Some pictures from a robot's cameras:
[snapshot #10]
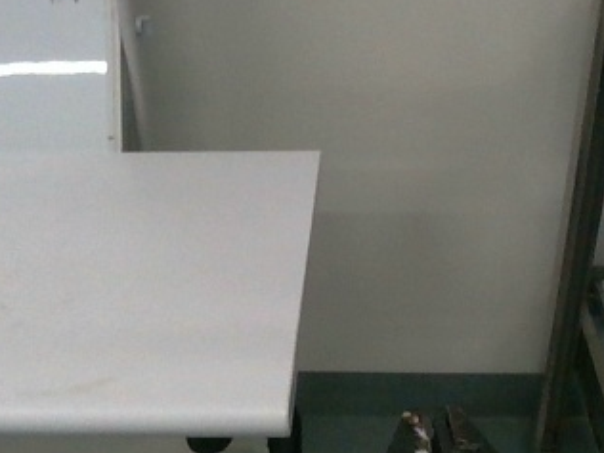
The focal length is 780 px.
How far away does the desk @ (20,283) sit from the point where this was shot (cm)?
The camera is 68.8 centimeters from the desk @ (20,283).

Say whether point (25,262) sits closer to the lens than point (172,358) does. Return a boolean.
false

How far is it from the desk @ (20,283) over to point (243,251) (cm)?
19.7 centimeters

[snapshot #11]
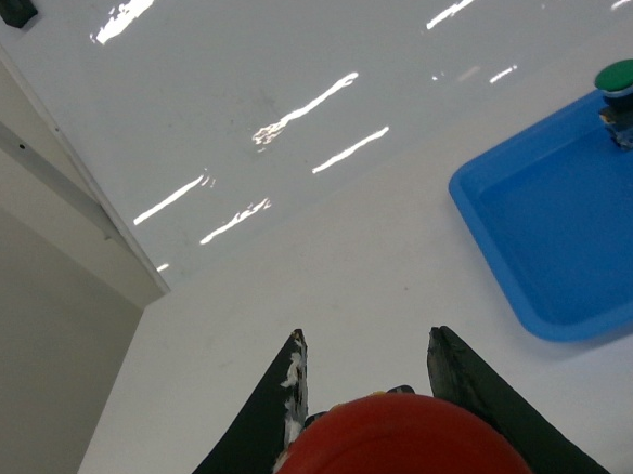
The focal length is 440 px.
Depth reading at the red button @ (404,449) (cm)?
About 6.0 centimeters.

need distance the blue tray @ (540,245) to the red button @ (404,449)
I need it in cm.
approx 37.8 centimeters

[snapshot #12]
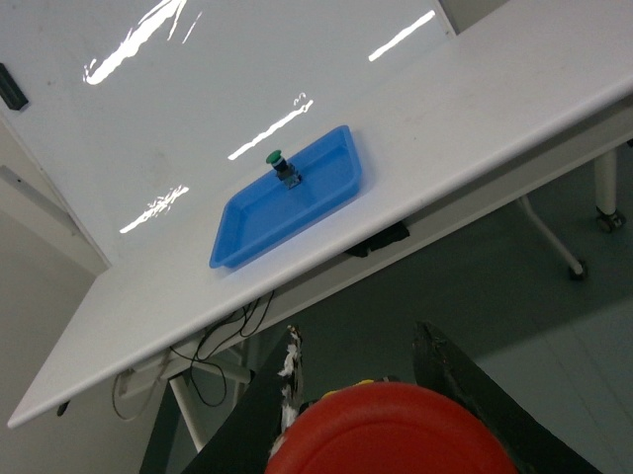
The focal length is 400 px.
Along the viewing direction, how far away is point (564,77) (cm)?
Maybe 54.7 centimeters.

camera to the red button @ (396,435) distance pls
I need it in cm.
It's roughly 6.3 centimeters from the lens.

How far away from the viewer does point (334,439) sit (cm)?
6.4 centimeters.

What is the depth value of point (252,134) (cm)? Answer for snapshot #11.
Somewhere near 71.3 centimeters.

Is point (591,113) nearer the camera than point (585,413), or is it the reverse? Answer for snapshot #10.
Closer: point (591,113)

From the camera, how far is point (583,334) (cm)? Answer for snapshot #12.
The depth is 99.4 centimeters.

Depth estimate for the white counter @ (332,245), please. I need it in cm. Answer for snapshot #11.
59.8 centimeters, roughly.

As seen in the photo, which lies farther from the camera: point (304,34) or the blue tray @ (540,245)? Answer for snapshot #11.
Point (304,34).

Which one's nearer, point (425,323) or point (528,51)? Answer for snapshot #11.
Point (425,323) is the nearer one.

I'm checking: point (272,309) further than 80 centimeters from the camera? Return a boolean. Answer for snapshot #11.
false

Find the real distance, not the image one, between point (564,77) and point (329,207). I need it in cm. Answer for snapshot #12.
It's about 38.2 centimeters.

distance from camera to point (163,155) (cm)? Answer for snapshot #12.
Estimated at 107.9 centimeters.

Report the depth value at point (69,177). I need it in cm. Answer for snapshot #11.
Around 79.5 centimeters.

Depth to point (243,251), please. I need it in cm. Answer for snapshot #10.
Depth: 72.3 centimeters.

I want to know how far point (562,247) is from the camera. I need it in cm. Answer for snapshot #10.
Looks like 120.1 centimeters.

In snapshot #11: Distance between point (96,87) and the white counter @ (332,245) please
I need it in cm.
Estimated: 48.6 centimeters.

